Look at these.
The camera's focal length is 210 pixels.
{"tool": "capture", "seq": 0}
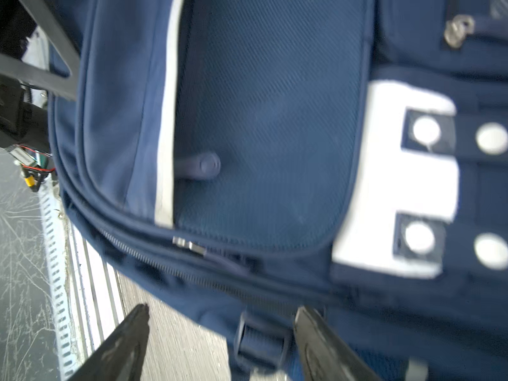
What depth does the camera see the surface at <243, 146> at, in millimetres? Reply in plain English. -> The surface at <243, 146> appears at a camera distance of 119mm.
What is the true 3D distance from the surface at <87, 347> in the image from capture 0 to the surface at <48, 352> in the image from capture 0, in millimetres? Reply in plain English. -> The distance separating the surface at <87, 347> in the image from capture 0 and the surface at <48, 352> in the image from capture 0 is roughly 80mm.
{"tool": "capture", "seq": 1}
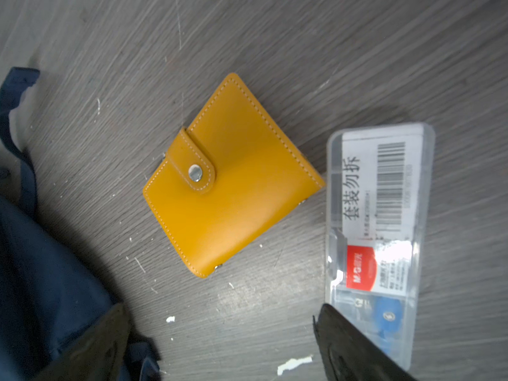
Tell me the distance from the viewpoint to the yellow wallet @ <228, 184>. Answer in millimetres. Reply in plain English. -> The range from the camera to the yellow wallet @ <228, 184> is 128mm.
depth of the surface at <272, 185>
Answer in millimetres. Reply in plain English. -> The distance between the lens and the surface at <272, 185> is 121mm.
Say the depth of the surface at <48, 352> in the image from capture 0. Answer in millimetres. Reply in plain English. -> Along the camera's viewing axis, the surface at <48, 352> in the image from capture 0 is 281mm out.
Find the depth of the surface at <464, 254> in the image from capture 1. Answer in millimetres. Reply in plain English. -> Seen from the camera, the surface at <464, 254> in the image from capture 1 lies at a depth of 123mm.
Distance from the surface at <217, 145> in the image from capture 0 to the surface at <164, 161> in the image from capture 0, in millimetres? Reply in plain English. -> Straight-line distance, the surface at <164, 161> in the image from capture 0 to the surface at <217, 145> in the image from capture 0: 30mm.
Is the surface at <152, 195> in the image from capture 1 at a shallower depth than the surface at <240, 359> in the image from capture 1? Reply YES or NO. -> YES.
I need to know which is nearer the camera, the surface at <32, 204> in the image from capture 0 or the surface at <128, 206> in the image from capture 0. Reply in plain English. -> Out of the surface at <32, 204> in the image from capture 0 and the surface at <128, 206> in the image from capture 0, closest to the camera is the surface at <128, 206> in the image from capture 0.
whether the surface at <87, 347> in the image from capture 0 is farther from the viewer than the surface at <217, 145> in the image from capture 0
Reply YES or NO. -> YES.
